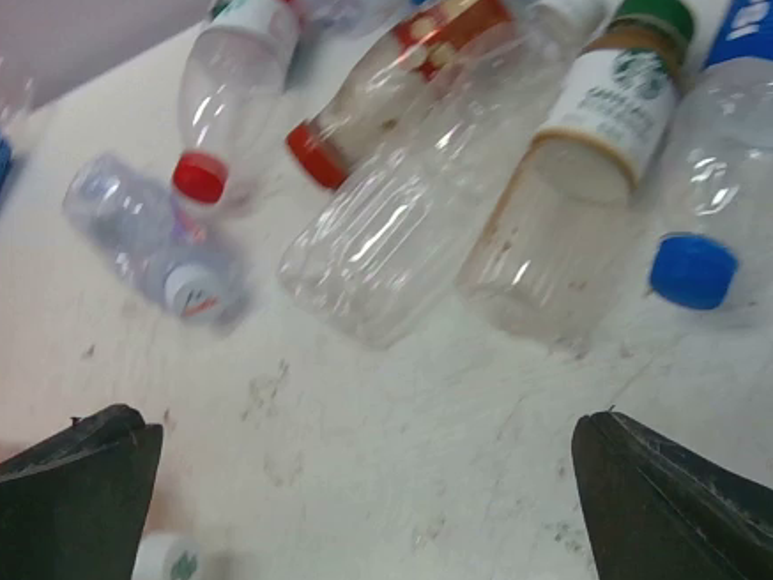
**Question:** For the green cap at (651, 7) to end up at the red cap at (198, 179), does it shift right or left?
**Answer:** left

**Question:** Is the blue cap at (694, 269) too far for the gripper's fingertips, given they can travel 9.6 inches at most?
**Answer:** no

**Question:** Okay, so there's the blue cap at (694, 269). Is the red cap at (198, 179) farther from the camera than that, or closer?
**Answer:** farther

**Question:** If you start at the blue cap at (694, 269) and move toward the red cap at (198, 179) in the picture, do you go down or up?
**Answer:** up

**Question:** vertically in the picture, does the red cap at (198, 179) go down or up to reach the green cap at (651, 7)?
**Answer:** up

